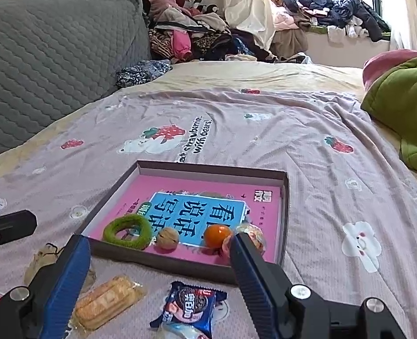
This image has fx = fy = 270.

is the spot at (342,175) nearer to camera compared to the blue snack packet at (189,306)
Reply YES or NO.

NO.

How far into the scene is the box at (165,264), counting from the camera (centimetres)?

34.1

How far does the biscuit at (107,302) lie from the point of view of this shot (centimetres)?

26.8

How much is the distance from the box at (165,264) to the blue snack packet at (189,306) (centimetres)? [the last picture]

8.5

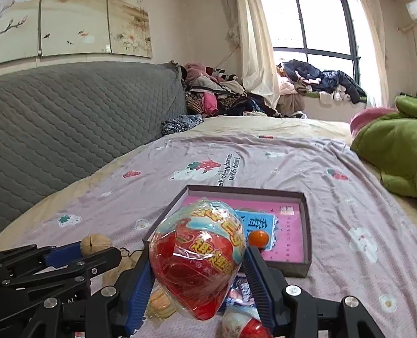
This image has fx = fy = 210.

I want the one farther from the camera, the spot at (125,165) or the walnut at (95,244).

spot at (125,165)

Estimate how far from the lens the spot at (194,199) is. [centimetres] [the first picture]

47.8

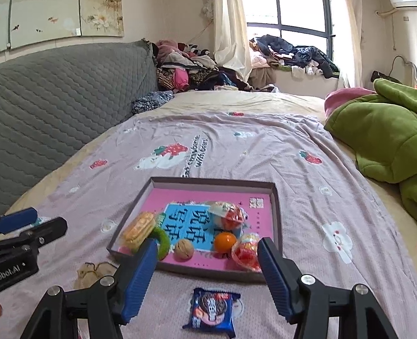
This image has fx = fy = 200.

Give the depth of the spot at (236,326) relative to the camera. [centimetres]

19.8

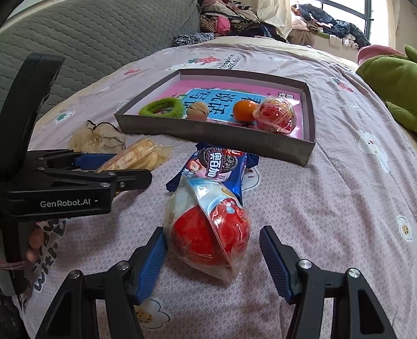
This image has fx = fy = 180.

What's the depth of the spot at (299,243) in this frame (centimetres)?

12.2

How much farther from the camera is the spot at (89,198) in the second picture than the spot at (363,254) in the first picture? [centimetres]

24.0

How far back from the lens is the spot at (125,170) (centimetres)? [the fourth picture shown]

14.4

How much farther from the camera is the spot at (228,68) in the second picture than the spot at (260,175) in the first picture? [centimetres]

205.1

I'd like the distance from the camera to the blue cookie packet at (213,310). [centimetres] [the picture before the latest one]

20.5

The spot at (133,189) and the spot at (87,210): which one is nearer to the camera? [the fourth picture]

spot at (87,210)

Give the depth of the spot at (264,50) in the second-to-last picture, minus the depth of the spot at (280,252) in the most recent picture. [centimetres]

226.2

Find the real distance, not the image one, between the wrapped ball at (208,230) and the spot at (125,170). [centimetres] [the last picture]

9.8

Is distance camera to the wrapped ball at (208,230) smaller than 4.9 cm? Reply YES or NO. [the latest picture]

NO.

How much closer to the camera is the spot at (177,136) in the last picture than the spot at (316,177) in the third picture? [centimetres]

22.3

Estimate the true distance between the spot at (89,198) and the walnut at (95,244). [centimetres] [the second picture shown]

50.2

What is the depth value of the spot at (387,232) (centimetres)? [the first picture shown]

35.6

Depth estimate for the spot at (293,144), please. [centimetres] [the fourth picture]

17.8

